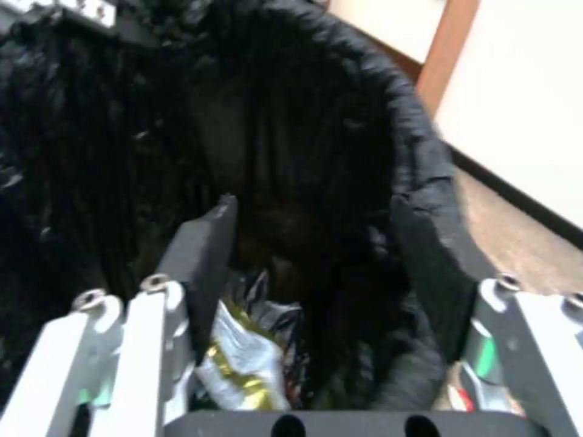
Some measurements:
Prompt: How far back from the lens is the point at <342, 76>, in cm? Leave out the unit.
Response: 22.3

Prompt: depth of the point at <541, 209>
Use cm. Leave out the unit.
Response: 104.2

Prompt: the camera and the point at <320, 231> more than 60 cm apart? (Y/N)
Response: N

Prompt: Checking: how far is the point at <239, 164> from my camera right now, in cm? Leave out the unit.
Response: 29.8

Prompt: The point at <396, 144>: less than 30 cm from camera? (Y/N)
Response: Y

